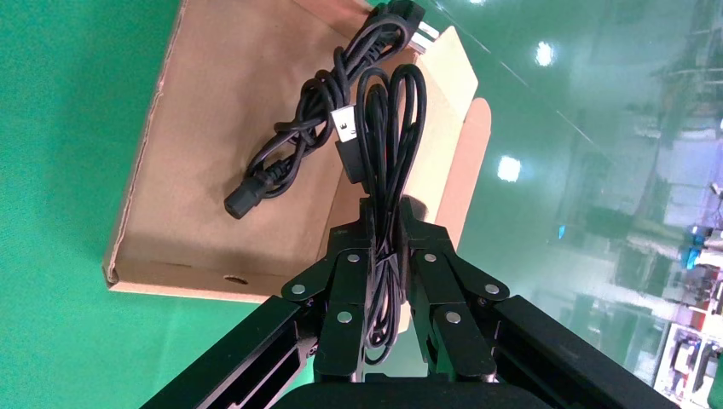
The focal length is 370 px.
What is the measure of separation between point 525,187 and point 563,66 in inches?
8.68

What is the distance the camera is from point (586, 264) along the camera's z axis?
2.735ft

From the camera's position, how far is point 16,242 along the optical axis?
0.226 meters

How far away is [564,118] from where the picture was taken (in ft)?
2.152

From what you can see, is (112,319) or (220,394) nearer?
(220,394)

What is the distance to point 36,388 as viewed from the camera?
242 millimetres

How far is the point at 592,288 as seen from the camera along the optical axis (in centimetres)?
89.0

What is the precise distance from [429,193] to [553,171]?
34.4 centimetres

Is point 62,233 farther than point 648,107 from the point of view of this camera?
No

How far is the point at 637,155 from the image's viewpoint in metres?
0.942

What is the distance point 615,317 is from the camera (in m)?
1.044

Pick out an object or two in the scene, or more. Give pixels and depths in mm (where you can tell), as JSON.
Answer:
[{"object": "box", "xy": [205, 110], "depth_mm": 282}, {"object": "white label", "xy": [341, 124]}]

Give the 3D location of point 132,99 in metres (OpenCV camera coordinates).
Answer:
(-0.158, -0.075, 0.252)

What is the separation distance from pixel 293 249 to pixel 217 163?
0.344ft

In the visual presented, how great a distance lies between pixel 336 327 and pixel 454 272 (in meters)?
0.041

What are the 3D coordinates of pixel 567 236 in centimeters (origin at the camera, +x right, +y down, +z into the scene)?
(41.0, 5.6, 74.5)

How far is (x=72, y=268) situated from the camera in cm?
24.5

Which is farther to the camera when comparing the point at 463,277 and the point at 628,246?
the point at 628,246
